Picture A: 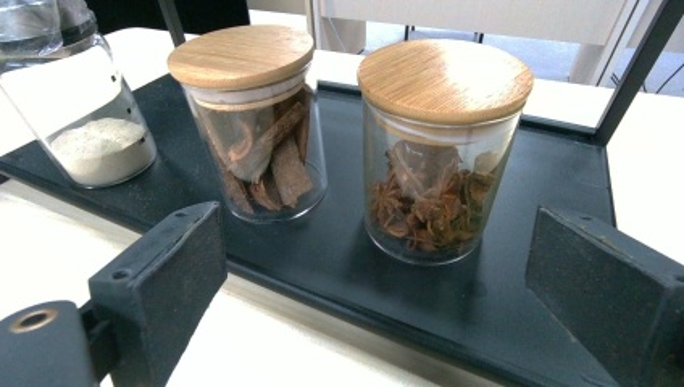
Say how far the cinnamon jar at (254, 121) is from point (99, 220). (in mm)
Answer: ~140 millimeters
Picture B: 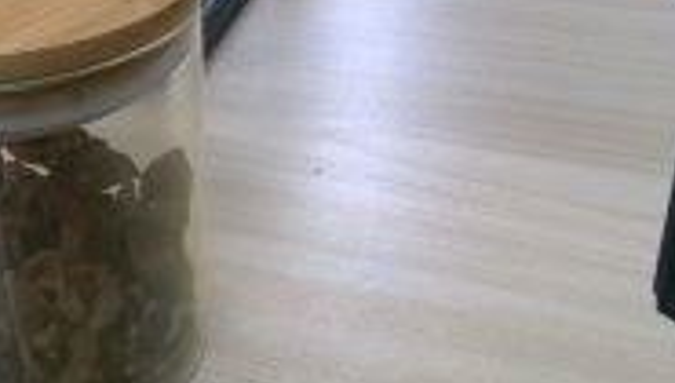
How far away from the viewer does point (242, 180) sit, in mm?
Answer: ~222 millimeters
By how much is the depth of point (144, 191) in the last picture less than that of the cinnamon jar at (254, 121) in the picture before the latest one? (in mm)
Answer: 33 millimeters
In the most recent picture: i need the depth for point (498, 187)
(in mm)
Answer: ~229 millimeters
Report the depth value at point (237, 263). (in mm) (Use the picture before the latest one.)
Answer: ~174 millimeters
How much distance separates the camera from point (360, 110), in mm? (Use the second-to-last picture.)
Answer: ~288 millimeters
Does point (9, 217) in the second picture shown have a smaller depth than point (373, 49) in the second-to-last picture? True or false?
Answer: true
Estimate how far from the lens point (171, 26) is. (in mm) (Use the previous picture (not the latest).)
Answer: ~346 millimeters
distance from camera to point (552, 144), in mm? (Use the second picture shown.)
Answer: ~249 millimeters
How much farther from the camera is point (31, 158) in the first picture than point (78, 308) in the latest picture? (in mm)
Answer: 125 millimeters
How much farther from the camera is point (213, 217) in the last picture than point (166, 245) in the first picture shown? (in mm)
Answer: 146 millimeters
